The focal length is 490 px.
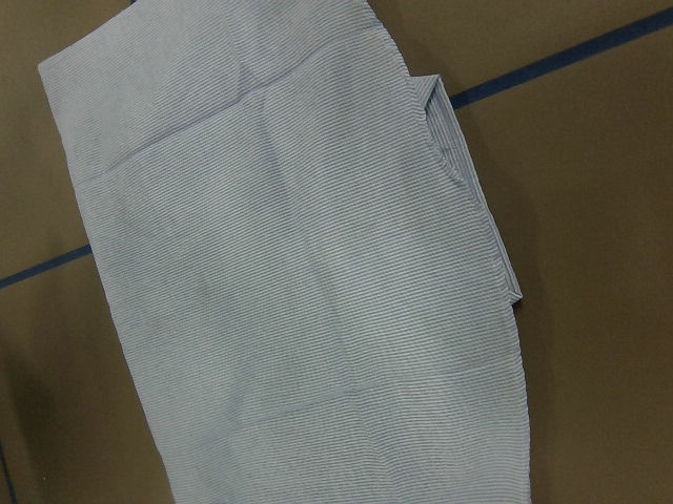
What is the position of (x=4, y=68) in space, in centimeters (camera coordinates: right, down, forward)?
(-36.8, -20.1, 53.4)

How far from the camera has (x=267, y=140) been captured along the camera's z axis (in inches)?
15.89

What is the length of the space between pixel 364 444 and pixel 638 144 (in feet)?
0.943

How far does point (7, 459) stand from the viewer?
23.35 inches

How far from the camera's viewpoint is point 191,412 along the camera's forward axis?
1.487ft

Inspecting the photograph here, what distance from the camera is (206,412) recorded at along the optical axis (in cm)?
44.6

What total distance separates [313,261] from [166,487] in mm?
291

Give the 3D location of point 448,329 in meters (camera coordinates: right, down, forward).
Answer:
(0.079, 0.056, 0.347)

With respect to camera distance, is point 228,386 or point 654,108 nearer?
point 654,108

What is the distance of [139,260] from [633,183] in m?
0.417

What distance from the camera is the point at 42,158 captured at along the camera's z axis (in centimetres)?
51.8

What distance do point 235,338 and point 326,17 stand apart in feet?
0.909

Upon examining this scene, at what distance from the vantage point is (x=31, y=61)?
0.516 meters

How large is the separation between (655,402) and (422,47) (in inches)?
11.16

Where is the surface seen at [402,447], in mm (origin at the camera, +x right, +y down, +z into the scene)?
(49, 150, 369)

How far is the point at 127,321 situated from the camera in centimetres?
48.3

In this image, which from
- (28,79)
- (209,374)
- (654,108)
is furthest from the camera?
(28,79)

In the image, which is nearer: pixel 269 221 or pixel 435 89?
pixel 435 89

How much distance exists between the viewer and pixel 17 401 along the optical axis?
1.884 ft

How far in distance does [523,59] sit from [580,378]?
0.712 ft

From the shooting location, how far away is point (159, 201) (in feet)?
1.489

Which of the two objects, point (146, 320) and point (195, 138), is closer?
point (195, 138)

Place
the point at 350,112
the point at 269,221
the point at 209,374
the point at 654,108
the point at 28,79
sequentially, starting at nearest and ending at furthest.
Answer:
the point at 654,108 < the point at 350,112 < the point at 269,221 < the point at 209,374 < the point at 28,79
